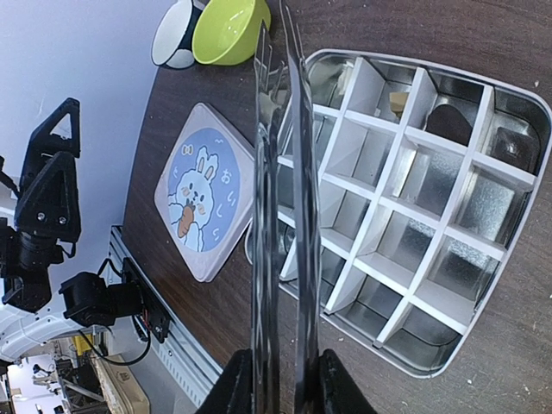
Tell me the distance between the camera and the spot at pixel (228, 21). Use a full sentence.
The camera sees the spot at pixel (228, 21) at a depth of 33.2cm.
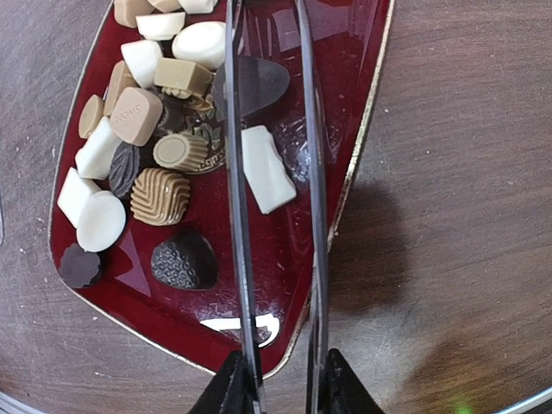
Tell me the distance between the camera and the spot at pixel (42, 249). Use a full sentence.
The camera sees the spot at pixel (42, 249) at a depth of 18.0cm.
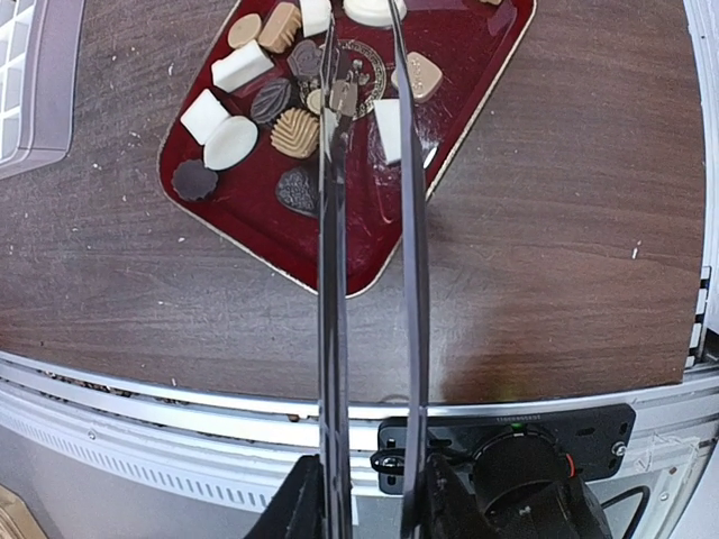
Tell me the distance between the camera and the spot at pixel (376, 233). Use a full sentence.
The camera sees the spot at pixel (376, 233) at a depth of 23.1cm.
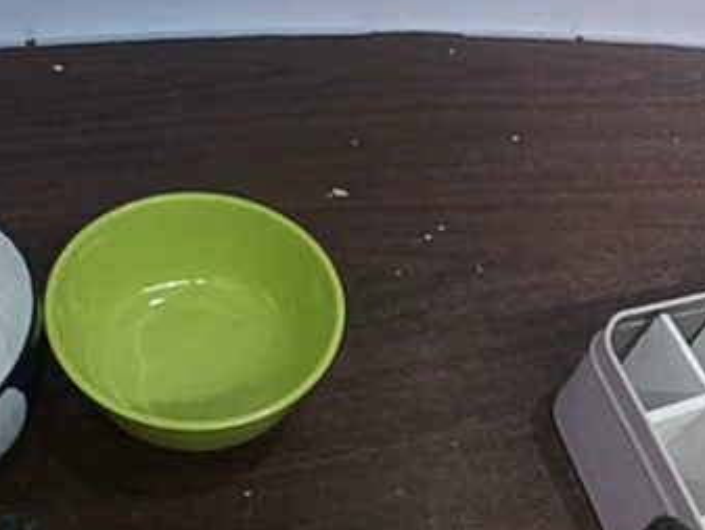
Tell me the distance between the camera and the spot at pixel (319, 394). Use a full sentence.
The camera sees the spot at pixel (319, 394) at a depth of 29.9cm.
